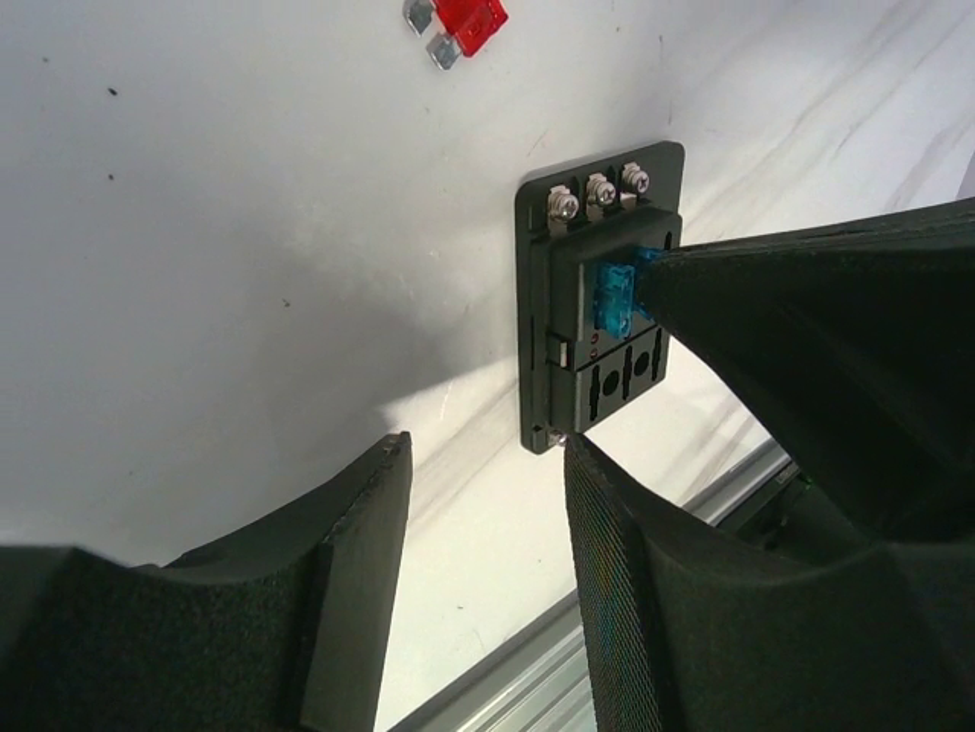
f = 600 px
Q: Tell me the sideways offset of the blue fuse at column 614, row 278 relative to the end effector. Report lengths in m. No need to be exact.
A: Right 0.04 meters
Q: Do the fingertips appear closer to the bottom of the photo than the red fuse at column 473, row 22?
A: Yes
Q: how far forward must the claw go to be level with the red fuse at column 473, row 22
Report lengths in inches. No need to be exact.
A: 2 inches
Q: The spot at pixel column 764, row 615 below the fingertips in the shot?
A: Yes
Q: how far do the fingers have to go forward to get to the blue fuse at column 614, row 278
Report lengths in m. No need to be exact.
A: 0.03 meters
